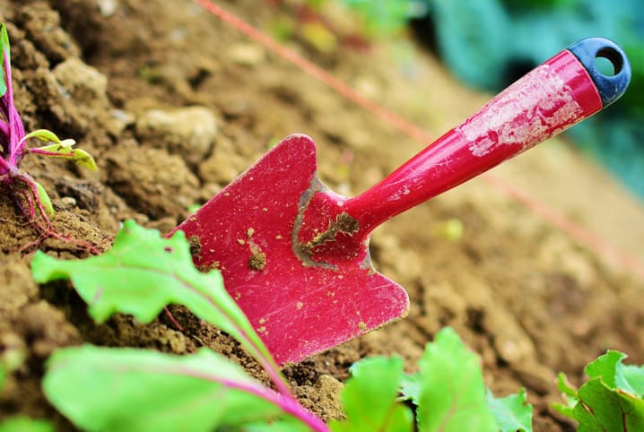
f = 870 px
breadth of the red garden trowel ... 0.097 m.
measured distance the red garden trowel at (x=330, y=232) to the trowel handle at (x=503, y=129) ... 0.097 m.
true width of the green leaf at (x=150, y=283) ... 0.038 m.
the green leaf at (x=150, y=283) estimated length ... 0.102 m.
